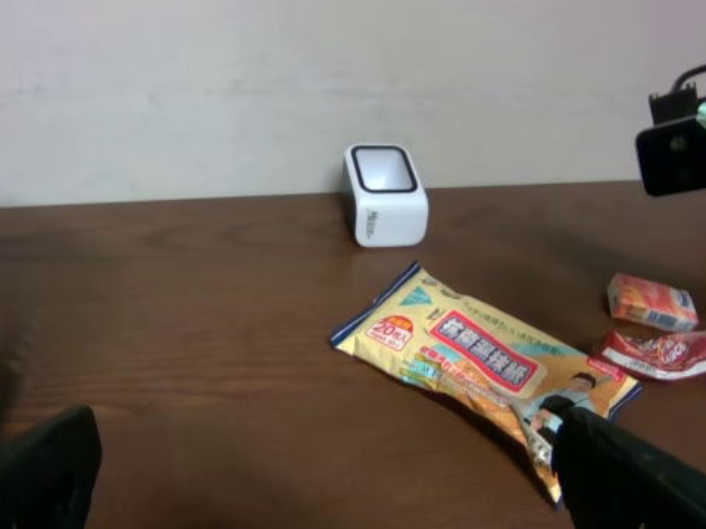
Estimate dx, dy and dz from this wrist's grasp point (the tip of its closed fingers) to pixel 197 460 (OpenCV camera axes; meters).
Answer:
(-0.100, 0.101, 0.227)

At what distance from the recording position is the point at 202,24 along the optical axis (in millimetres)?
525

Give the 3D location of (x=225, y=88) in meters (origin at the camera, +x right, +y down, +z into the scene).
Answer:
(-0.155, -0.213, 0.571)

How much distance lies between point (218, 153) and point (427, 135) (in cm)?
29.1

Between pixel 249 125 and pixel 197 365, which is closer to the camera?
pixel 197 365

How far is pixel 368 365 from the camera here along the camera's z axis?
1.365ft

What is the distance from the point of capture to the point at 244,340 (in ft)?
1.39

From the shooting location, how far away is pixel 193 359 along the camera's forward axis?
39.7 cm

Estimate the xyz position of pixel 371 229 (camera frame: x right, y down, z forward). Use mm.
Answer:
(20, -40, 560)

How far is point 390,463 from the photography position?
340 mm

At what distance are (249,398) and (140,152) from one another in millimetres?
374

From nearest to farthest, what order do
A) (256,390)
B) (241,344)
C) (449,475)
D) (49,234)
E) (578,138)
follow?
(449,475) → (256,390) → (241,344) → (49,234) → (578,138)

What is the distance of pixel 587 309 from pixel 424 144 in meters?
0.31

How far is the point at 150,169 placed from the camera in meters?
0.60

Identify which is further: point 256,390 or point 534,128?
point 534,128

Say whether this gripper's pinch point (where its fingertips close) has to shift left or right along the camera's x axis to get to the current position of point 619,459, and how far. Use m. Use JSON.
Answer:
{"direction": "right", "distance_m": 0.049}

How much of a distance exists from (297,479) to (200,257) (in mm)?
286

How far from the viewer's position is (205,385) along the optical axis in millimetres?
376

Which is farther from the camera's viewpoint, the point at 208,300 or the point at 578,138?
the point at 578,138

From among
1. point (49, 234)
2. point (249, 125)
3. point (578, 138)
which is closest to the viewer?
point (49, 234)

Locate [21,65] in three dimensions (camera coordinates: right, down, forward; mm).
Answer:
(-362, -217, 494)

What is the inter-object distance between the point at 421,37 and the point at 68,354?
1.747 feet

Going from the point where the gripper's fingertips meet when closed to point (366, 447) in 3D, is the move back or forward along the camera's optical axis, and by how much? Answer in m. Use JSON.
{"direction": "forward", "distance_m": 0.253}

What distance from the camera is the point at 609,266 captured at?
0.60m

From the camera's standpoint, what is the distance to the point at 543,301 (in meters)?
0.53

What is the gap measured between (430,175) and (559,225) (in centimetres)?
19.4

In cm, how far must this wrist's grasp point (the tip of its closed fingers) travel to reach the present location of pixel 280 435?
27.2
